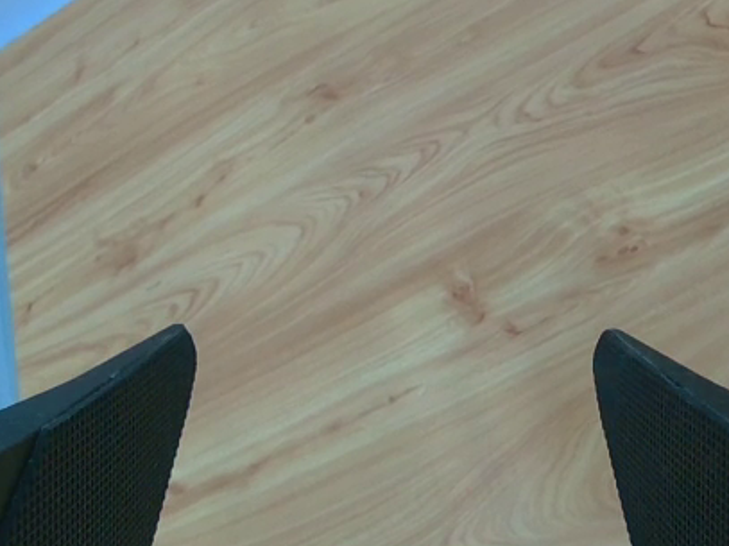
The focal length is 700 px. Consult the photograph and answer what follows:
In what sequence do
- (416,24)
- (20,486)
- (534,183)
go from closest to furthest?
(20,486), (534,183), (416,24)

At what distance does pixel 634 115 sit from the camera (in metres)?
0.38

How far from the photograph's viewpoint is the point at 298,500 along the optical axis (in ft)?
1.29

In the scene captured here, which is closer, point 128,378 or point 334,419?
point 128,378

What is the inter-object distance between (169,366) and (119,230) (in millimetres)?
408

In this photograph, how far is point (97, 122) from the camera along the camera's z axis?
56.3cm

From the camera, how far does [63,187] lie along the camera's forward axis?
0.56 metres

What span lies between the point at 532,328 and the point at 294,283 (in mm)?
152

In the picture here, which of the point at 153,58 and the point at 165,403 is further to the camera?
the point at 153,58

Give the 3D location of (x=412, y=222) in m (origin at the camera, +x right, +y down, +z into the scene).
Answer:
(0.029, -0.030, 0.415)

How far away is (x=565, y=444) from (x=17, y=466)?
301 millimetres

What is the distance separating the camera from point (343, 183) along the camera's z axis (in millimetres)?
444

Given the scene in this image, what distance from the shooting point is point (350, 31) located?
480mm

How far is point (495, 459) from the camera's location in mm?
355

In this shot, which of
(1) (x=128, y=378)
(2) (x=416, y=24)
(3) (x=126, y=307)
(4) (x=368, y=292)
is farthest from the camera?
(3) (x=126, y=307)

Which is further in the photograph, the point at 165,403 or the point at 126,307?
the point at 126,307

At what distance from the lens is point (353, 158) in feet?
1.47

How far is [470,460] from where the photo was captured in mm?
360

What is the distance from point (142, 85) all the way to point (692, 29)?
39.9cm

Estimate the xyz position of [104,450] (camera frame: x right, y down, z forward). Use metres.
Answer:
(-0.039, 0.026, 0.107)

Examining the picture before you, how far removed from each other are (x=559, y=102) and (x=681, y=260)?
11.6 centimetres

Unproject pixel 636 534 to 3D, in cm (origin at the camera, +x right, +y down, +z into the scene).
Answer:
(4.8, 4.6, 12.2)
